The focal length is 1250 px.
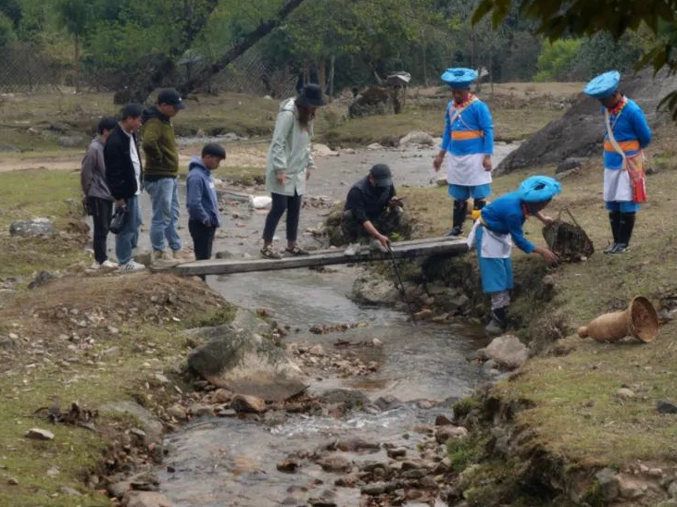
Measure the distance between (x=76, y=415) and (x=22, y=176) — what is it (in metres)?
13.2

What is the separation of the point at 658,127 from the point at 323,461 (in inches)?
550

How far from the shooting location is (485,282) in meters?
11.6

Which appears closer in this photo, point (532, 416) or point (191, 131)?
point (532, 416)

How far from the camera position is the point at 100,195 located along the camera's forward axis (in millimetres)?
12169

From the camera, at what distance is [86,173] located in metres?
12.1

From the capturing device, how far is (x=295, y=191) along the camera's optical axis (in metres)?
12.8

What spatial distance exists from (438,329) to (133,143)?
3426mm

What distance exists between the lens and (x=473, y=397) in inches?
346

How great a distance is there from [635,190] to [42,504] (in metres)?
6.82

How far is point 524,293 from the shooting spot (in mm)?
11882

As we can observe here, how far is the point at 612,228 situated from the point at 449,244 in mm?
1804

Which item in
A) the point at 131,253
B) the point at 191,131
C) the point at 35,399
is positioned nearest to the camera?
the point at 35,399

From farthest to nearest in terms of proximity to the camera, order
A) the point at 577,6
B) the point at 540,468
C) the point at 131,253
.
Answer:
the point at 131,253, the point at 540,468, the point at 577,6

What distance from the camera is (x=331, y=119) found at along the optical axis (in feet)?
116

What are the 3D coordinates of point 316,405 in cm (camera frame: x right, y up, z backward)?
(-16, -113, -930)

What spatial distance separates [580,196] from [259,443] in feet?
27.6

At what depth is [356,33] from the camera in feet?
100

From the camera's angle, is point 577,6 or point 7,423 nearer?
point 577,6

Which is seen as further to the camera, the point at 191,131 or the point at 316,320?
the point at 191,131

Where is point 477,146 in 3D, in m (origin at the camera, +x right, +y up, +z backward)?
(1.45, 1.12, -13.06)

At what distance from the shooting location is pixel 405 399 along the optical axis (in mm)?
9604

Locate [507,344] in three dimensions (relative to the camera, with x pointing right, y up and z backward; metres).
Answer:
(1.42, -0.77, -10.52)
